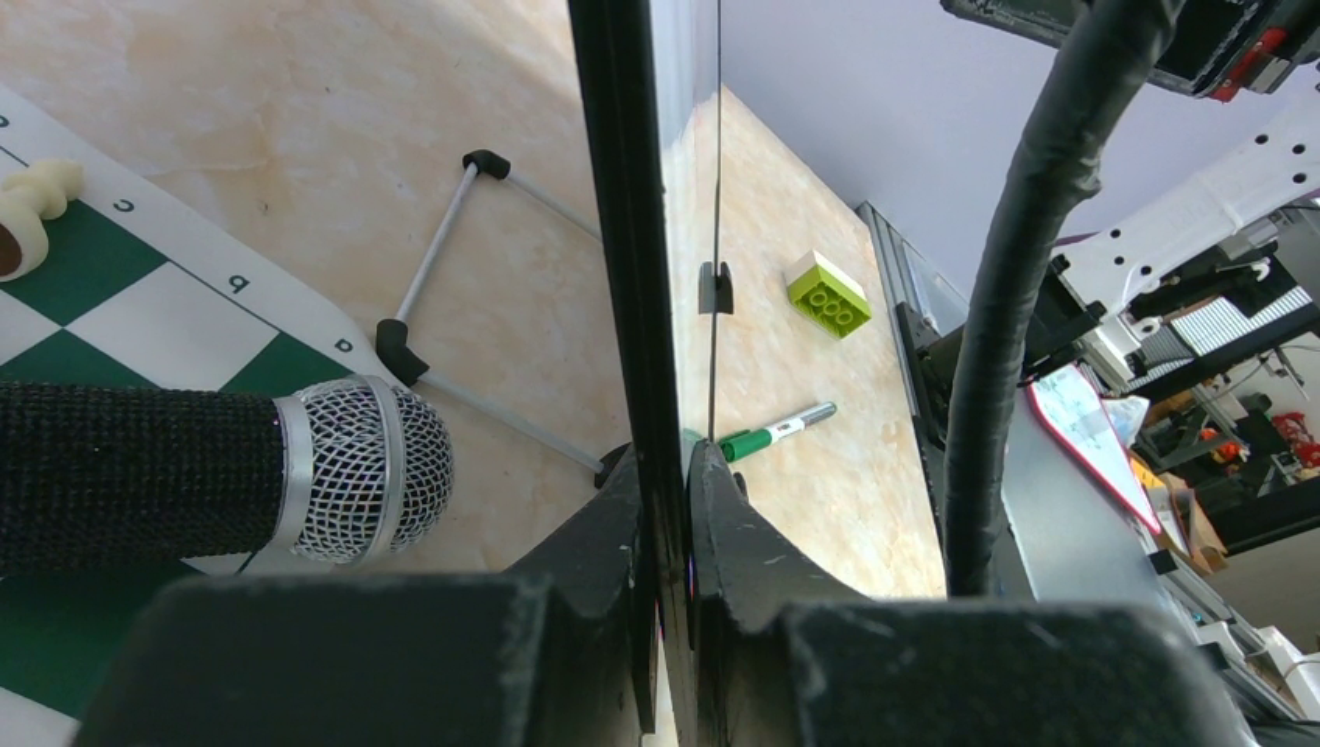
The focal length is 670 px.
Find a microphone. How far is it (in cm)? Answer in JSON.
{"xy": [148, 473], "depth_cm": 13.9}
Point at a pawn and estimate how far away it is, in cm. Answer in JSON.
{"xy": [39, 190], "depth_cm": 17.9}
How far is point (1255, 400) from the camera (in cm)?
432.7
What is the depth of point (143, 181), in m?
0.213
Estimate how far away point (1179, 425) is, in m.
4.643
